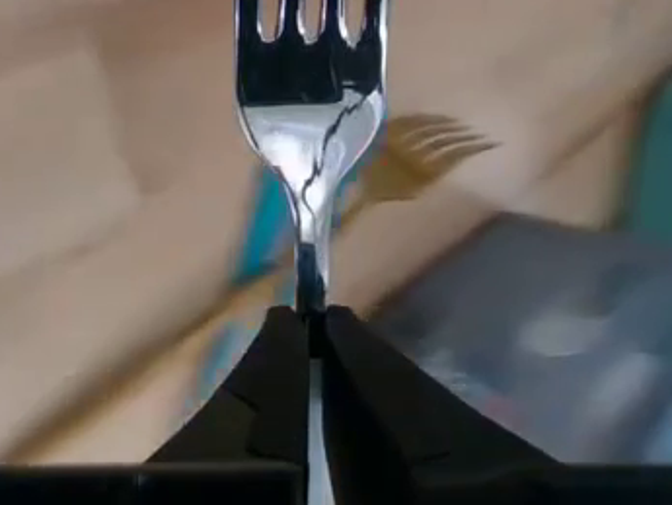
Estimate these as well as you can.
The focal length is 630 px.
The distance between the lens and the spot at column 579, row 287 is 24.4 centimeters.
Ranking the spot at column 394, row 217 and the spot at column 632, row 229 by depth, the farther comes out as the spot at column 632, row 229.
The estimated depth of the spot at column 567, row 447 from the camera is 21.9 centimeters.
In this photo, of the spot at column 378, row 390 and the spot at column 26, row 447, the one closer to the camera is the spot at column 378, row 390.
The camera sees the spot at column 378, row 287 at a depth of 24.8 centimeters.
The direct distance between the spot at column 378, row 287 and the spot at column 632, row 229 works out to 22.4 centimeters.
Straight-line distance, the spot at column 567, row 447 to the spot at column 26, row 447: 16.6 centimeters.
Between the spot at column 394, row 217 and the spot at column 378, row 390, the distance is 16.5 centimeters.
